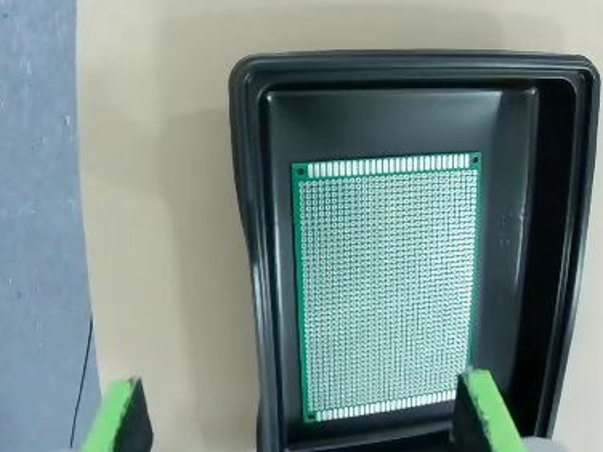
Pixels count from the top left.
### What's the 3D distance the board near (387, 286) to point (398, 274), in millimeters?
7

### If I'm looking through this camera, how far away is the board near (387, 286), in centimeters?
24.1

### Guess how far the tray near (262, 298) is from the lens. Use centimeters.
20.3

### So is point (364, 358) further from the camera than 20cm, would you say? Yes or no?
Yes.

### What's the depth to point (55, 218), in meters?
1.080

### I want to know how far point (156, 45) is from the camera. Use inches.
7.9

